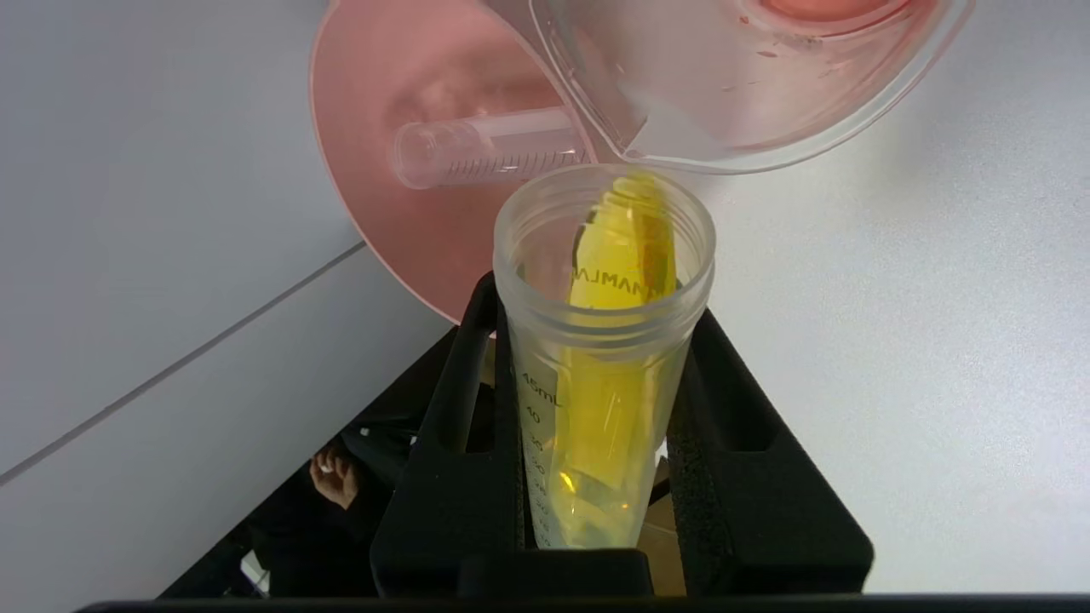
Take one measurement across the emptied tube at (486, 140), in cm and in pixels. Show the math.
Actual size ~ 3.1 cm
Edge pixels: (484, 115), (492, 182)
Size in the image = sqrt((492 - 484)**2 + (182 - 115)**2) = 67 px
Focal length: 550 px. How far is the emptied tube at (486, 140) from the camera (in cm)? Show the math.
Distance = focal length * actual size / size in the image = 550 * 3.1 / 67 = 25.4 cm
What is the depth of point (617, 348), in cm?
8.9
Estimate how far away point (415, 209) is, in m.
0.281
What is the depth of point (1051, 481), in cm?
22.5
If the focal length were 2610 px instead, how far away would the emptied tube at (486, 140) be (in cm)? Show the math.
Distance = focal length * actual size / size in the image = 2610 * 3.1 / 67 = 120.8 cm
